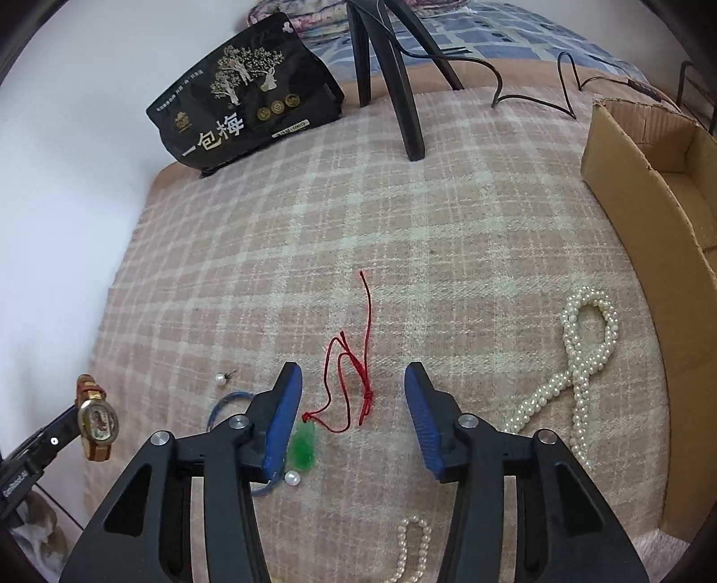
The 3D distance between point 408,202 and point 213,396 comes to 19.3 cm.
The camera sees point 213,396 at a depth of 17.1 cm.
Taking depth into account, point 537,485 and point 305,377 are 13.0 cm apart.
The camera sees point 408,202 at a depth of 17.8 cm.
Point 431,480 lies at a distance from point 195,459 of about 10.2 cm.
